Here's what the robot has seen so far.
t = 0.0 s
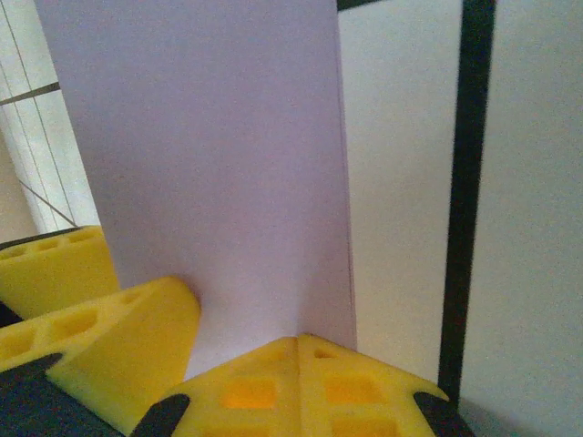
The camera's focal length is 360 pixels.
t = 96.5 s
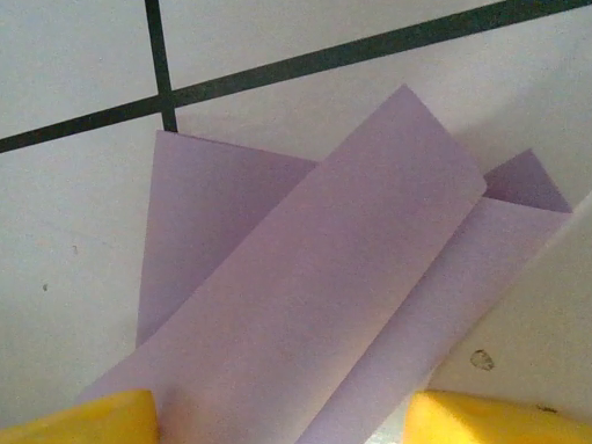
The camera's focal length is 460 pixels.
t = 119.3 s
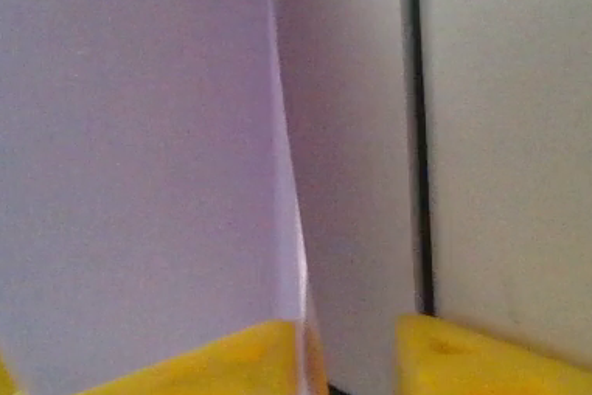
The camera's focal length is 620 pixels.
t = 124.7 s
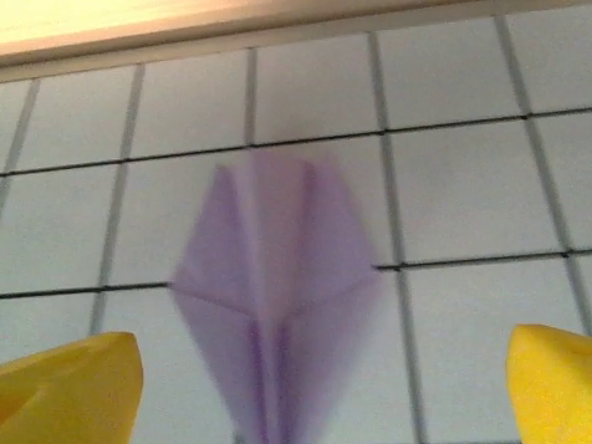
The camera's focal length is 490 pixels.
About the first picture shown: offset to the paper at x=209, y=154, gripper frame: left 2.1 centimeters, up 4.9 centimeters, forward 1.6 centimeters
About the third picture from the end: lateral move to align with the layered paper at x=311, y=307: right 0.4 centimeters
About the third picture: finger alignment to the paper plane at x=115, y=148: left 4.5 centimeters, up 1.4 centimeters
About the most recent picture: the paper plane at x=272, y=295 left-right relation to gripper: left
